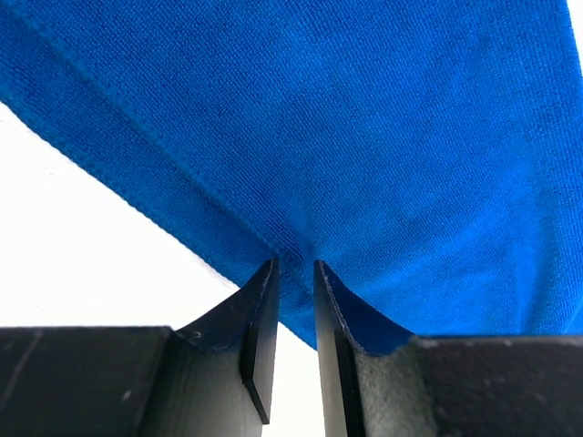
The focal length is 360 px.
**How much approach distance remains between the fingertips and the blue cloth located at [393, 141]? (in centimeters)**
3 cm.

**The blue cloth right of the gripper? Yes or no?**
Yes.

